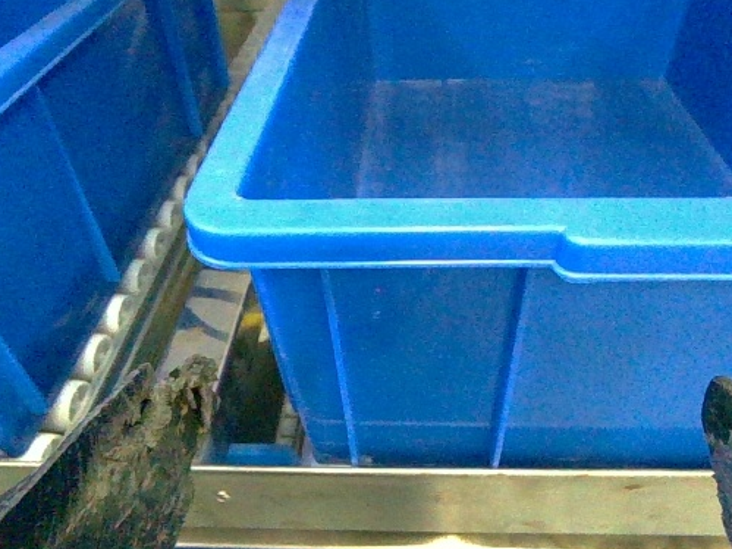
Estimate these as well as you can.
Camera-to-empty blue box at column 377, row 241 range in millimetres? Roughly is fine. 170
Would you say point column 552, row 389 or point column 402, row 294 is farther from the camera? point column 552, row 389
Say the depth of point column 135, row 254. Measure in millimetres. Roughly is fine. 431
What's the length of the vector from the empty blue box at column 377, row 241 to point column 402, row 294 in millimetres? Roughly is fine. 37
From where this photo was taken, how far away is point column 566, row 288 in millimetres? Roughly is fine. 189
